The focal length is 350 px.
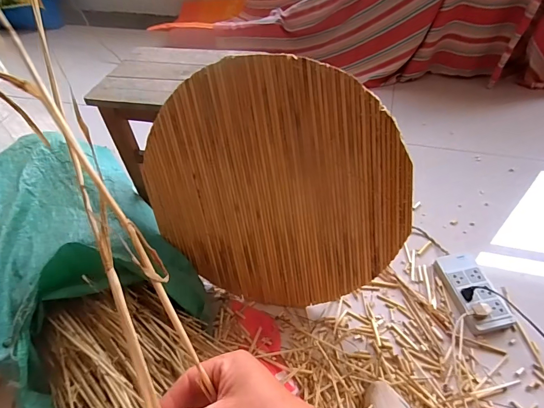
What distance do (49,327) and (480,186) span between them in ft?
4.036

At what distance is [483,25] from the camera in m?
1.342

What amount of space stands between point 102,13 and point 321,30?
4.837ft

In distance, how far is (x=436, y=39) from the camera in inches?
55.66

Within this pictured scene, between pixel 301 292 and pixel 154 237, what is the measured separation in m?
0.377

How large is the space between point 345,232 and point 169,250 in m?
0.407

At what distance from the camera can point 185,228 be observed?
2.781 feet

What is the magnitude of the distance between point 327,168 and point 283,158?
0.293 ft

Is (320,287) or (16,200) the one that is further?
(16,200)

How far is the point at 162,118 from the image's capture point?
0.717 meters

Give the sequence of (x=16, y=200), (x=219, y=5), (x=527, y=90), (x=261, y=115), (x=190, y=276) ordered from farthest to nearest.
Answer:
(x=219, y=5) → (x=527, y=90) → (x=16, y=200) → (x=190, y=276) → (x=261, y=115)

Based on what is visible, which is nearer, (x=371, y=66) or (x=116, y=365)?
(x=116, y=365)

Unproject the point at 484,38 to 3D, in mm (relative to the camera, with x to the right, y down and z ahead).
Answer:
(824, -643, 1369)

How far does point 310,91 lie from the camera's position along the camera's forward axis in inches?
24.90

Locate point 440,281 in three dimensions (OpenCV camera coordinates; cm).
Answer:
(43.3, 19.9, 90.8)

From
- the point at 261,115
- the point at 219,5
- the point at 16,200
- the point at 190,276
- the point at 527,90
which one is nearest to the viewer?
the point at 261,115

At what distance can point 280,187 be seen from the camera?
73.6 centimetres

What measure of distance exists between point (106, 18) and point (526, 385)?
2.643 m

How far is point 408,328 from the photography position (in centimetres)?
84.2

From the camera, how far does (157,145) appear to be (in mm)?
746

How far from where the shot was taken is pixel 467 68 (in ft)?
4.863

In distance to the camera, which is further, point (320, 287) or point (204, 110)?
point (320, 287)

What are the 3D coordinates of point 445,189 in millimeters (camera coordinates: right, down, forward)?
(534, -44, 1088)
